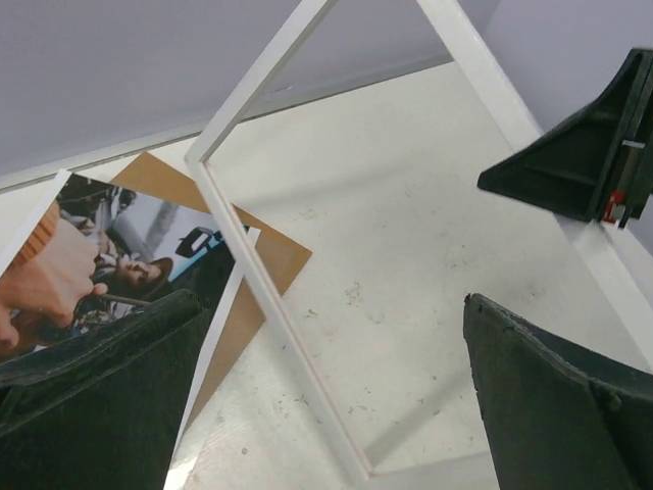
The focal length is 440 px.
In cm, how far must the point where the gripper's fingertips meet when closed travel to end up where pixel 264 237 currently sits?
51.0

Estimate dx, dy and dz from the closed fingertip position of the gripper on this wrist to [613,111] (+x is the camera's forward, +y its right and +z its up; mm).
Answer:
(100, 166, 97)

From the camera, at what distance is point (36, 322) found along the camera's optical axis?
1.792ft

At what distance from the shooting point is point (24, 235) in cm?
59.7

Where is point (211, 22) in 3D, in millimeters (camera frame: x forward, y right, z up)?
(616, -157, 306)

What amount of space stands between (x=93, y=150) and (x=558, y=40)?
0.83m

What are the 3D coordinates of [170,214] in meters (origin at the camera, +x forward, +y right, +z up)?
(0.643, -0.222, 0.043)

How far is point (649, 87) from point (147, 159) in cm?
63.7

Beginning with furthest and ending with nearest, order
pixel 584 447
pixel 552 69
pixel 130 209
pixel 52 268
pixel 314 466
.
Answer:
pixel 552 69
pixel 130 209
pixel 52 268
pixel 314 466
pixel 584 447

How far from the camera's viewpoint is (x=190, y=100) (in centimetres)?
71.1

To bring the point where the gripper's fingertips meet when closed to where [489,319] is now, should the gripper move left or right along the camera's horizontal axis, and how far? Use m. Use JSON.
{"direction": "right", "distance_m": 0.044}

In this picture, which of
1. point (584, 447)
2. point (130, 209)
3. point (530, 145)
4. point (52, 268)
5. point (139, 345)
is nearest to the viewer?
point (584, 447)

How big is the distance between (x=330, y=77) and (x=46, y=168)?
0.48m

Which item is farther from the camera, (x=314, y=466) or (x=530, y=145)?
(x=314, y=466)

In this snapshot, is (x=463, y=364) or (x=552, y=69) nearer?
(x=463, y=364)

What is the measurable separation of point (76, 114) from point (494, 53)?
81.8 cm

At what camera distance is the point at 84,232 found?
0.61m

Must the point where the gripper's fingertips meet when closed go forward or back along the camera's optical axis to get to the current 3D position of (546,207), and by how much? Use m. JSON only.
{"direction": "forward", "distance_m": 0.134}

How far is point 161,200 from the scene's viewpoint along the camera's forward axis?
25.67 inches

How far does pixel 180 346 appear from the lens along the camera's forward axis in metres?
0.13

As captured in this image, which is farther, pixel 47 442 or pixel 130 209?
pixel 130 209

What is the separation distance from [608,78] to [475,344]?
0.84 metres

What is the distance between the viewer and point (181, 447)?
1.667ft

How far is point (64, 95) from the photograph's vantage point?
23.62 inches

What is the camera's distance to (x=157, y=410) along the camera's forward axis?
0.379 feet

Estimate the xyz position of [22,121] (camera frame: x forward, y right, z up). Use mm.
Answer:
(603, -404, 164)

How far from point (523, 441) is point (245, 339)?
0.51 metres
